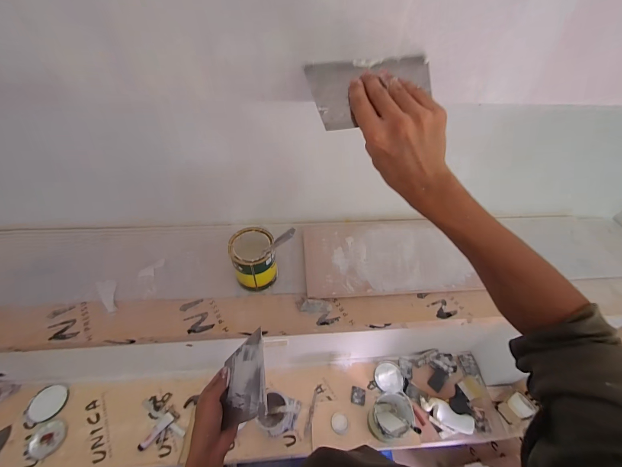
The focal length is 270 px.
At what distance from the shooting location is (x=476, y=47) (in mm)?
316

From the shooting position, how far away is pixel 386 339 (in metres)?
1.701

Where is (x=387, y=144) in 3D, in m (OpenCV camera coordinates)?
(0.073, -0.085, 0.258)

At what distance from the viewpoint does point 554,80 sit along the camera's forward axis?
351 mm

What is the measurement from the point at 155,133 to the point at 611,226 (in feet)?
4.899

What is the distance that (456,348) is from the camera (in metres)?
1.730

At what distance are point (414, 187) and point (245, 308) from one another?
0.526 meters

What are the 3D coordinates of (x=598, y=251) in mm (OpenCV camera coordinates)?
(877, 55, 823)

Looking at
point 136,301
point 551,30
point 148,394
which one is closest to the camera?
point 551,30

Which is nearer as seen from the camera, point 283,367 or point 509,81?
point 509,81

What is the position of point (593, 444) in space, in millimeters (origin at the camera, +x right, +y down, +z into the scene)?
(226, 169, 216)

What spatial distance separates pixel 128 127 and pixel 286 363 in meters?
1.426

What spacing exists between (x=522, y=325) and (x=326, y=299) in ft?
1.400

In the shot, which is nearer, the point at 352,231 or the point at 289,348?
the point at 352,231

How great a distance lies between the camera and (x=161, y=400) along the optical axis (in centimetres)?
146.9

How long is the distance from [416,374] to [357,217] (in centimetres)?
127.9

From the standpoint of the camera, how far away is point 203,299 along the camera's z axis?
0.675 meters

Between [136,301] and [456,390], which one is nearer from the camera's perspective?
[136,301]

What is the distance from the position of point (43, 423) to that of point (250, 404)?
1.724m

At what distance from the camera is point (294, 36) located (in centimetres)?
29.3

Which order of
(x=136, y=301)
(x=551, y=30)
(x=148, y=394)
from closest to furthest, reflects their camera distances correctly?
(x=551, y=30), (x=136, y=301), (x=148, y=394)

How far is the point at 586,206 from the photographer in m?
0.953

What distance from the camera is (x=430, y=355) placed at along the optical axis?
1669 millimetres
